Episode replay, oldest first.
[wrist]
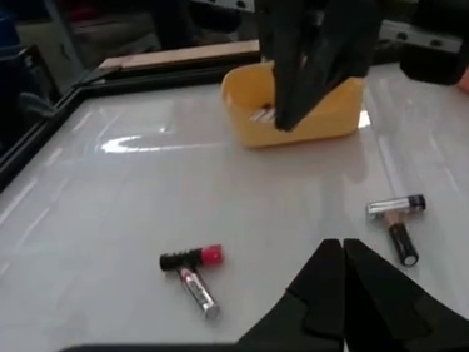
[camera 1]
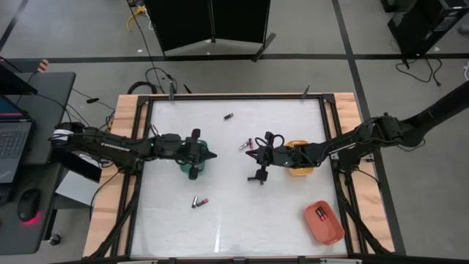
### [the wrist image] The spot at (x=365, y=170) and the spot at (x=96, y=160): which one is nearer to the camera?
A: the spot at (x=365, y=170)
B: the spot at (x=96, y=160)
A

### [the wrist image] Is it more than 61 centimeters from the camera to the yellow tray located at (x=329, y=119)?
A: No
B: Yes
A

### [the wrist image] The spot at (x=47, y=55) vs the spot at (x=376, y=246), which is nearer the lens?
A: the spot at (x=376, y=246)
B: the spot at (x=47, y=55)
A

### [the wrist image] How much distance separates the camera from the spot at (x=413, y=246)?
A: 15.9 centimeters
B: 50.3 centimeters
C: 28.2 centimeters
C

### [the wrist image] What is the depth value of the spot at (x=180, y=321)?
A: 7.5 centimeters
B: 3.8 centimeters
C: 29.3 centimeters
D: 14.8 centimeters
C

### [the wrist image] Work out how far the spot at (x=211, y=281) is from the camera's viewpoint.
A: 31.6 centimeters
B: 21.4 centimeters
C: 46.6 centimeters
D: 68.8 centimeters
A

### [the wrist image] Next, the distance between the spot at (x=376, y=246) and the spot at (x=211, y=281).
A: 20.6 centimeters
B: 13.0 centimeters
B

